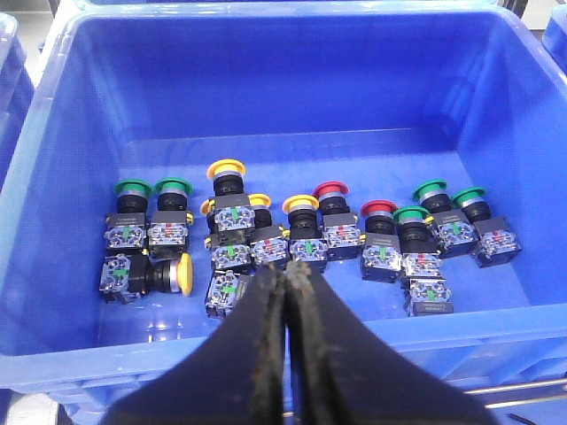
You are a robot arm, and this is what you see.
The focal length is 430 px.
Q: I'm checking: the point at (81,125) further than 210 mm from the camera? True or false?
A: true
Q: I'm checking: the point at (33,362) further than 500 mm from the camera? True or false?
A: false
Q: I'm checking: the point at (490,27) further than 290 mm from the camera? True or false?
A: true
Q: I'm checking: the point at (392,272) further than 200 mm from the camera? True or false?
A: true
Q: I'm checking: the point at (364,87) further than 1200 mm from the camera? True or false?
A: false
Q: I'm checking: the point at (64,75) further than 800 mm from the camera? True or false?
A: false
